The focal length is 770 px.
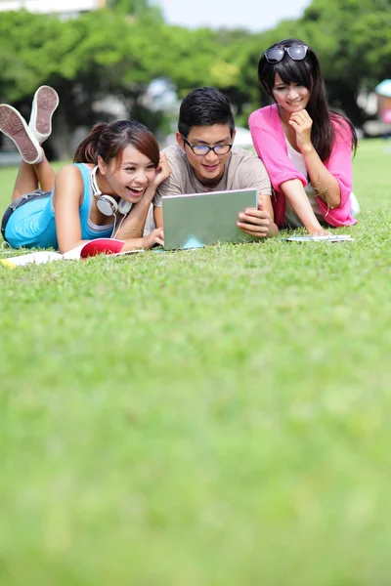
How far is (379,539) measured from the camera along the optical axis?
150cm

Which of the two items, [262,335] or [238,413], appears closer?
[238,413]

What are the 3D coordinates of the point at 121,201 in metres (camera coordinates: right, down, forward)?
(-0.52, -0.65, 5.48)

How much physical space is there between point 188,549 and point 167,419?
0.57 m

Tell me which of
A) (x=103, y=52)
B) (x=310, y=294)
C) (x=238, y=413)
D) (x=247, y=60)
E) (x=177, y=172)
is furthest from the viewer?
(x=247, y=60)

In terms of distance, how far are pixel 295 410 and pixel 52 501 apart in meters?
0.69

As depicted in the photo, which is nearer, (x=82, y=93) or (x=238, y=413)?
(x=238, y=413)

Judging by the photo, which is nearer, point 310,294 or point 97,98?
point 310,294

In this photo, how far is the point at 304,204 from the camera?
536cm

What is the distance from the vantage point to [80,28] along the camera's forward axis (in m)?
40.9

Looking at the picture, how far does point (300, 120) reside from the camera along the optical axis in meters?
5.39

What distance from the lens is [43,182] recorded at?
676 cm

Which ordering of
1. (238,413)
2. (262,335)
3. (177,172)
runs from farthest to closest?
(177,172), (262,335), (238,413)

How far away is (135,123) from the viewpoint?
5453 mm

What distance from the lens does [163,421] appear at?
79.4 inches

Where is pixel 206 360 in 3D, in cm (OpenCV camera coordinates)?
(4, 22, 248)

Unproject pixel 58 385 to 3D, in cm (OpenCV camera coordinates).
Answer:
(-42, 28, 234)

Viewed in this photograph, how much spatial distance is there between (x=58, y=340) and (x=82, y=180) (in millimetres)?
2833

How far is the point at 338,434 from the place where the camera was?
6.27 feet

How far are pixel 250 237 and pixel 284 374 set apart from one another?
3.10 m

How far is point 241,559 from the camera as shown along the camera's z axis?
1454 millimetres

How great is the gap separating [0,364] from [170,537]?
1215 mm

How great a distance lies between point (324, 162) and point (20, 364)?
3.82 m
